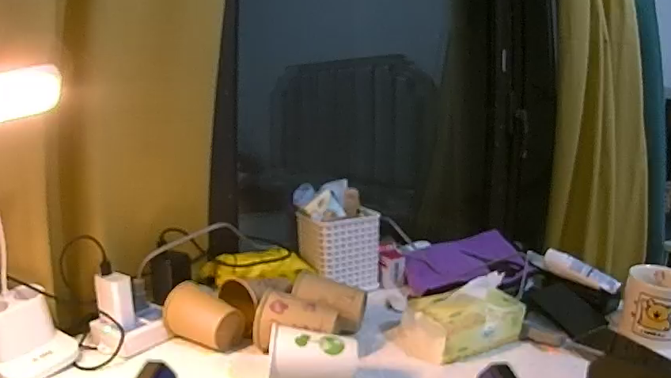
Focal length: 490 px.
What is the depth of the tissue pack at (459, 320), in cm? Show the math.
True span ≈ 7.6 cm
Opposite edges: (454, 291), (467, 357)
Apparent span = √((467 − 454)² + (357 − 291)²) = 67 px
Distance from the camera = focal length × true span ÷ apparent span = 490 × 7.6 ÷ 67 = 55.6 cm
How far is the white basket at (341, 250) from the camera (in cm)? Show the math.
True span ≈ 11.7 cm
Opposite edges: (299, 249), (377, 249)
Apparent span = 377 − 299 = 78 px
Distance from the camera = focal length × true span ÷ apparent span = 490 × 11.7 ÷ 78 = 73.5 cm
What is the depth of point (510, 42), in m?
1.160
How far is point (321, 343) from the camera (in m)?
0.456
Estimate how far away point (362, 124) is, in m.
1.023
